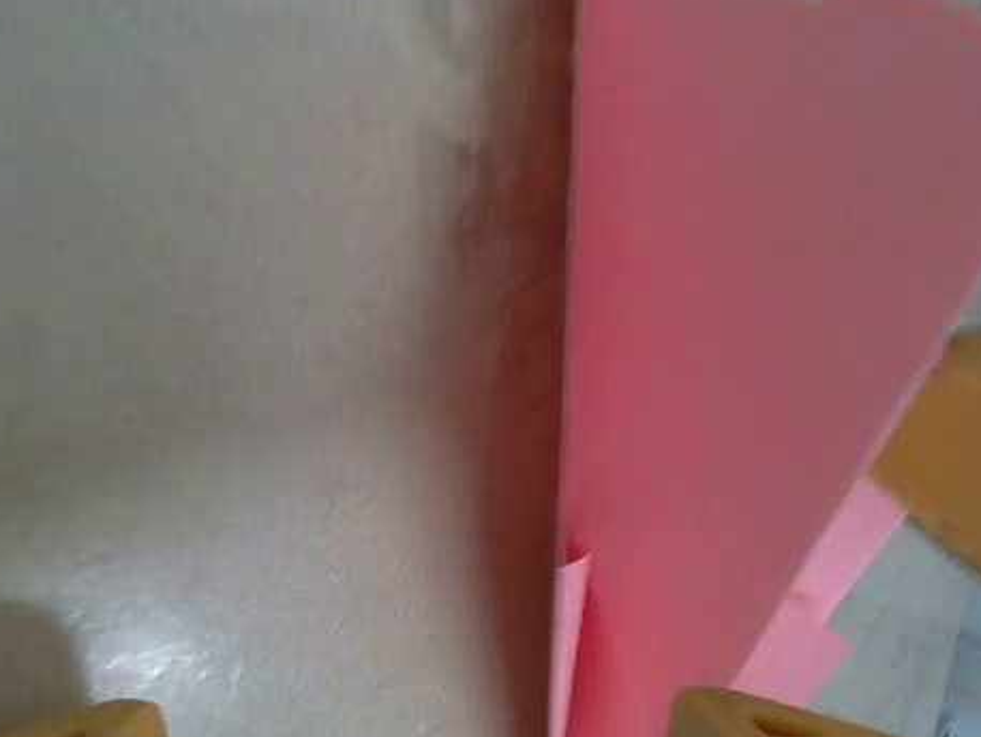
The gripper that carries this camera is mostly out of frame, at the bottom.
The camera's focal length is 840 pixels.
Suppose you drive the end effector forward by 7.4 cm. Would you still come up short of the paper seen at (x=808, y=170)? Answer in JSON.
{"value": false}
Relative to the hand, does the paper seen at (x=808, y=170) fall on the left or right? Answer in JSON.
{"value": "right"}
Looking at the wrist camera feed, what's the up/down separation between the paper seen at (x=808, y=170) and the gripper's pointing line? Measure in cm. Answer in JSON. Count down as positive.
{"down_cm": -5.4}
